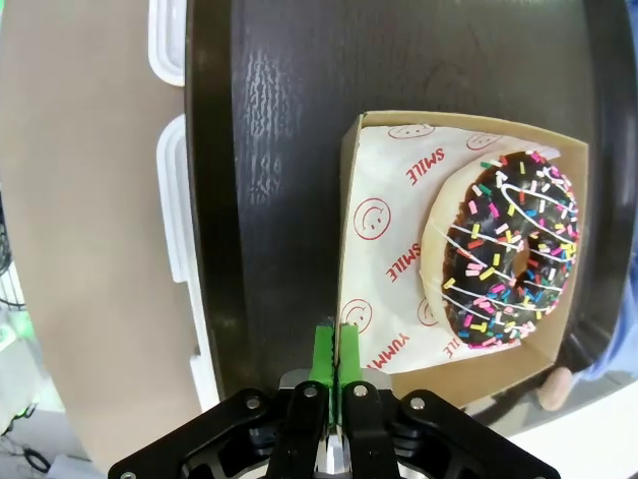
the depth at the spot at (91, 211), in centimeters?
About 38.2 cm.

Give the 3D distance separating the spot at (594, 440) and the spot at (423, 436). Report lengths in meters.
About 0.977 m.

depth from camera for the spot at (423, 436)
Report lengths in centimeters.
About 9.0 cm.

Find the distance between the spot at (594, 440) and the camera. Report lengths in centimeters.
About 64.0 cm.

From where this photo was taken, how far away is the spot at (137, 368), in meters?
About 0.438 m.

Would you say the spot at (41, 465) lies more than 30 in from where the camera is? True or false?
True.

